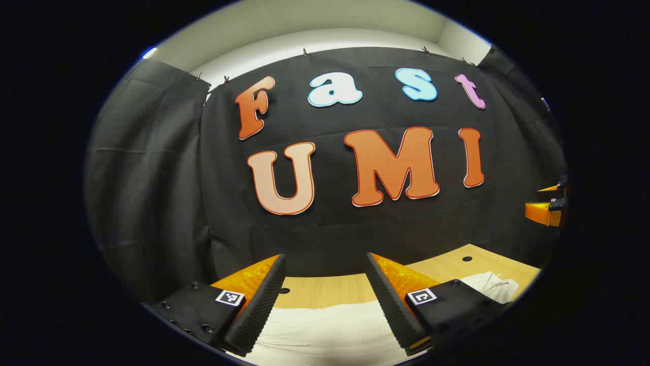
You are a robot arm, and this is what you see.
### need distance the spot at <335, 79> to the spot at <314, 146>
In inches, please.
Close to 14.9 inches.

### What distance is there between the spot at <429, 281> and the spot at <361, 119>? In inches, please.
The distance is about 24.0 inches.

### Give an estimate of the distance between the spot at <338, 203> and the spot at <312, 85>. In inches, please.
24.0 inches or so.

